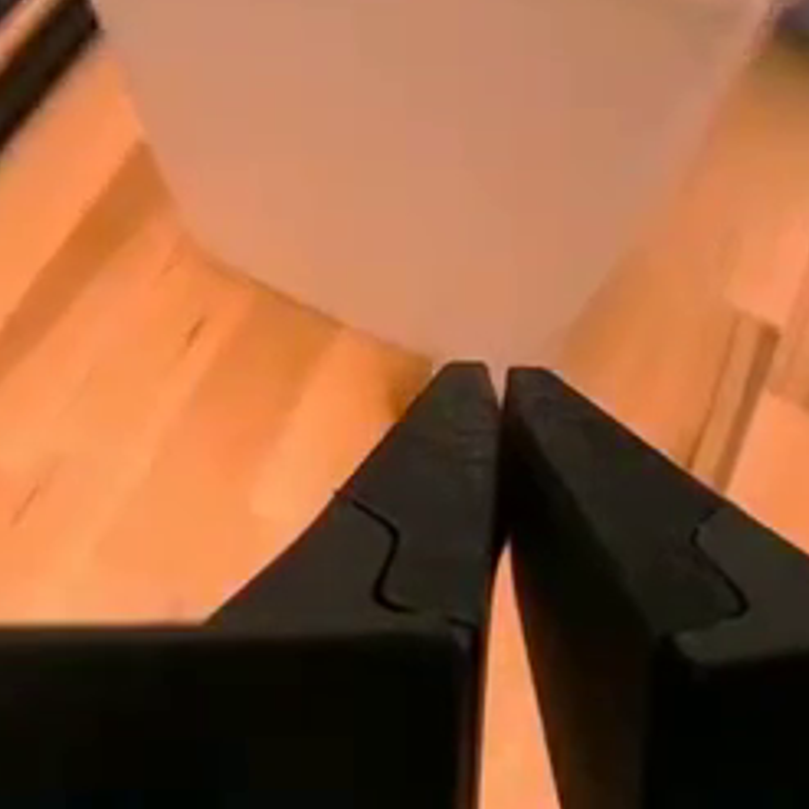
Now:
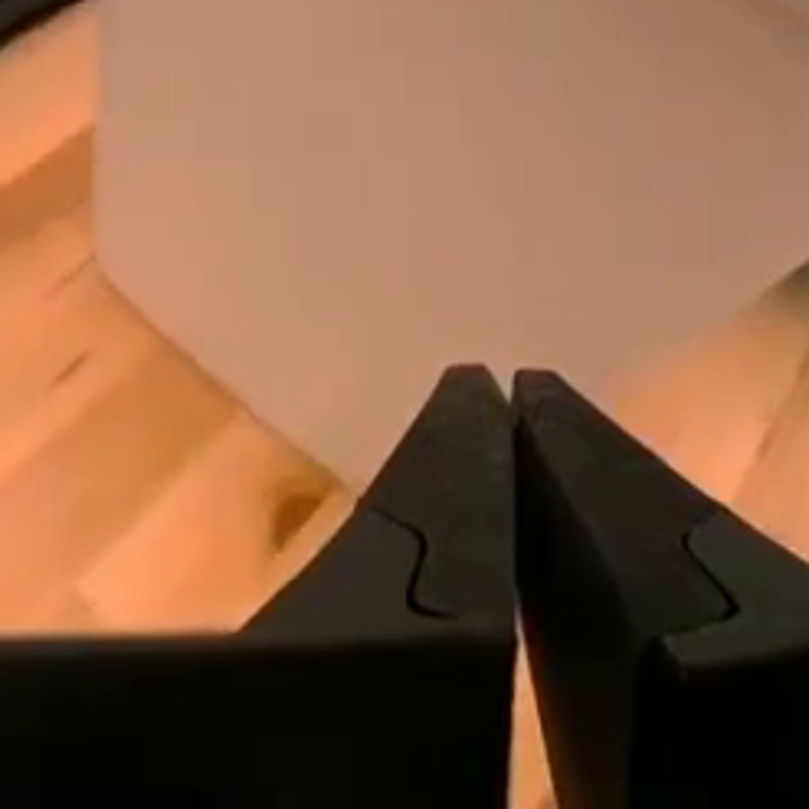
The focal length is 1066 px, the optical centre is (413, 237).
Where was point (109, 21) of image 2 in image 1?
[120, 59]
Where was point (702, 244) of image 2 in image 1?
[603, 128]
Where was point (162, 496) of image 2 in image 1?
[295, 414]
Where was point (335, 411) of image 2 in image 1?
[409, 312]
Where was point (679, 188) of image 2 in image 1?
[566, 93]
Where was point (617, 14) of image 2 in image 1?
out of view
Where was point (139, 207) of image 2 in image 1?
[201, 192]
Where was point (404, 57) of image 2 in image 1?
[333, 43]
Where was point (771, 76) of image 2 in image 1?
[584, 3]
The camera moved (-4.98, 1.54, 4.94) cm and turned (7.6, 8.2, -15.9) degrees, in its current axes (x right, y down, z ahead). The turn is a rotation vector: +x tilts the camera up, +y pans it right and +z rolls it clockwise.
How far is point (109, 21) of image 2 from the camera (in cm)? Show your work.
Match in image 1: (120, 59)
Lens distortion: small
With the camera's turn undone = (120, 59) rotated by (-7.6, -8.2, 15.9) degrees = (1, 99)
Shift in x = 1 - 109 = -108 px
Pixels from centre = 1 - 413 = -412 px
Depth = (focal length * move right - pixels from centre * move ahead) / shift = (1066 * (-4.98) - (-412) * 4.94) / (-108) = (-5308.68 - (-2035.28)) / (-108) = -3273.4 / (-108) = 30.3 cm
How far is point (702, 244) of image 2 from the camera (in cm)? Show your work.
Match in image 1: (603, 128)
Lens distortion: small
With the camera's turn undone = (603, 128) rotated by (-7.6, -8.2, 15.9) degrees = (453, 303)
Shift in x = 453 - 702 = -249 px
Pixels from centre = 453 - 413 = 40 px
Depth = (focal length * move right - pixels from centre * move ahead) / shift = (1066 * (-4.98) - 40 * 4.94) / (-249) = (-5308.68 - 197.6) / (-249) = -5506.28 / (-249) = 22.1 cm
